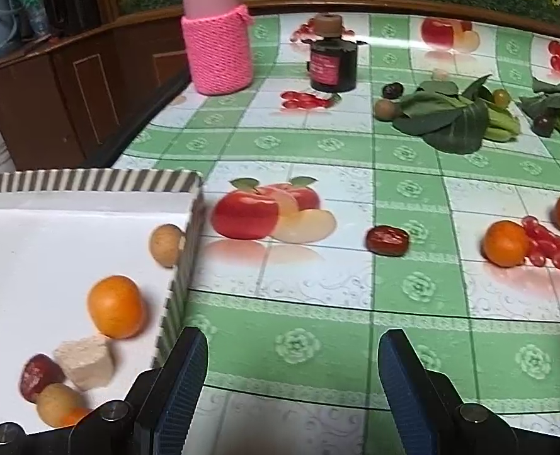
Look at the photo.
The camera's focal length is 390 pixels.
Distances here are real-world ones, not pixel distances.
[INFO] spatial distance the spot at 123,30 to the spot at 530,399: 145.8 cm
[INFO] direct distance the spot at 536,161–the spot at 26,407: 45.2 cm
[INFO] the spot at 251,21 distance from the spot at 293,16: 15.6 cm
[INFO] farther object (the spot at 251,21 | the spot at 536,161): the spot at 251,21
